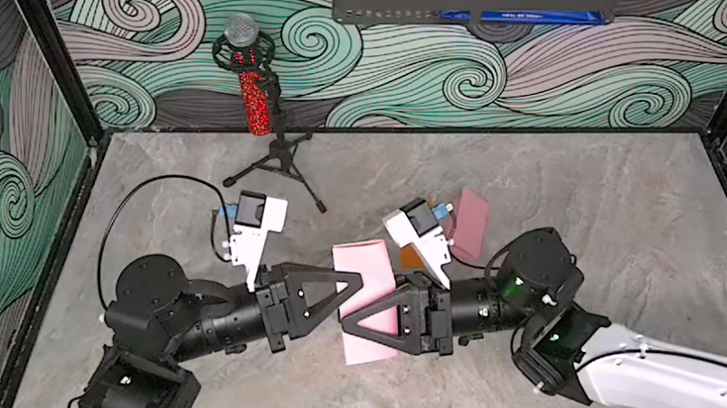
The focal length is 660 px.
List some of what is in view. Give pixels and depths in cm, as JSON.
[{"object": "microphone on tripod", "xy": [241, 47], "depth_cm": 101.6}]
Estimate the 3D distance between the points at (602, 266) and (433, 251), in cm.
50.1
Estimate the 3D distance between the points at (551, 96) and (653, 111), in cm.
20.6
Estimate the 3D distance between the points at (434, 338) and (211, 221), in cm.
24.2
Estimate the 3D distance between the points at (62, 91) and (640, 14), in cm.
100.8
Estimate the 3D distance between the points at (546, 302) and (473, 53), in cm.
68.3
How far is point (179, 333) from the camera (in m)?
0.576
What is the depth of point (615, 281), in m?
1.026
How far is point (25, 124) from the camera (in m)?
1.043
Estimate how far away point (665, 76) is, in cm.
119.7
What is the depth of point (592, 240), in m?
1.081
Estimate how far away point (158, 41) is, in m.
1.126
